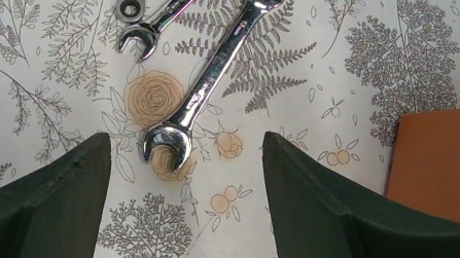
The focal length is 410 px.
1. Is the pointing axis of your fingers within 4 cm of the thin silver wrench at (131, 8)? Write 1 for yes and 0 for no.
0
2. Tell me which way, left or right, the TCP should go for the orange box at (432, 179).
right
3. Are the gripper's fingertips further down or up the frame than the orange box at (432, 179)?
up
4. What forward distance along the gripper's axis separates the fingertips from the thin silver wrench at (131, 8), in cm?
13.7 cm
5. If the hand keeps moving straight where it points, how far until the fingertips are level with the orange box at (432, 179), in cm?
2.9 cm
